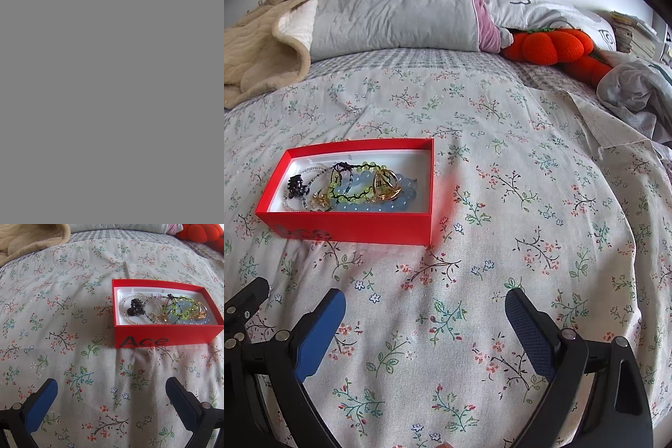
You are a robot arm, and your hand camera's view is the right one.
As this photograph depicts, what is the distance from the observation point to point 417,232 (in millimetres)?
185

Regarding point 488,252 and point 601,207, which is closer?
point 488,252

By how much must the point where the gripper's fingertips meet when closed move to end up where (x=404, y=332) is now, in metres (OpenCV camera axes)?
(-0.024, 0.050, 0.034)

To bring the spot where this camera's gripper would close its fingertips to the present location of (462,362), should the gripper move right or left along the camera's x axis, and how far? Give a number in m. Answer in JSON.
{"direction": "right", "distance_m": 0.026}

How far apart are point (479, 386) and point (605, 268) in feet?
0.616

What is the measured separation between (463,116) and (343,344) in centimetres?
38.1

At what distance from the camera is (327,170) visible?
202 mm

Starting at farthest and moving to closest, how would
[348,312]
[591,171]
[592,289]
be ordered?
1. [591,171]
2. [592,289]
3. [348,312]

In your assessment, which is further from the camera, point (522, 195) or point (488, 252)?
point (522, 195)

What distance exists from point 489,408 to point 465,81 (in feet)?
1.669

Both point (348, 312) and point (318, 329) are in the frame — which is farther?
point (348, 312)

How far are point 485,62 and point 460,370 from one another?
666 mm

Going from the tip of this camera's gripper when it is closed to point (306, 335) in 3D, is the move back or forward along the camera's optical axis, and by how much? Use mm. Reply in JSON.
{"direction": "back", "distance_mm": 68}

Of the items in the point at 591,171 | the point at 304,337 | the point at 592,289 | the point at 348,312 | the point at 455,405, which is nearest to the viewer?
the point at 304,337

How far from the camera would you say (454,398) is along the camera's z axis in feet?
0.426

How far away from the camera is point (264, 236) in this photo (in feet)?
0.644

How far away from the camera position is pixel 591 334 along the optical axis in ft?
0.502

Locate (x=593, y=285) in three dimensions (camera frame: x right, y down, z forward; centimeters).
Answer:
(16.2, 6.5, 18.6)

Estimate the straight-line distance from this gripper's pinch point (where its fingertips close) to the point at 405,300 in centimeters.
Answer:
6.2

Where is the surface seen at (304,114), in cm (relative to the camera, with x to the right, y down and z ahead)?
(-32.1, -26.2, 35.9)

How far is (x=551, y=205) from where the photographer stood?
0.240m

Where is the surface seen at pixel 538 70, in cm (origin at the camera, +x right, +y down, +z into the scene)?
(29.7, -47.9, 49.0)

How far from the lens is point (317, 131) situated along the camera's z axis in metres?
0.315

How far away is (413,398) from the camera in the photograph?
0.127m

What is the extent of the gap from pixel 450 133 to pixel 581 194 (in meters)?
0.206

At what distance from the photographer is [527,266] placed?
0.655 ft

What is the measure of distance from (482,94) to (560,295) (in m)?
0.374
